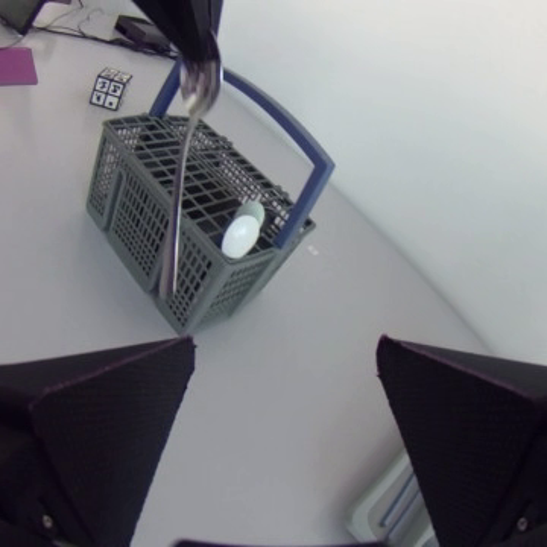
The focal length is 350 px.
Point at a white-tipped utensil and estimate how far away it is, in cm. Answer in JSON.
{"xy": [243, 233], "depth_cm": 25.9}
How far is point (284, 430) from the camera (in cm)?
31.5
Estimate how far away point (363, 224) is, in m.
0.765
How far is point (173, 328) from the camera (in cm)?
32.9
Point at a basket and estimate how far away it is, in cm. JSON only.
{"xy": [146, 192], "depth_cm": 28.9}
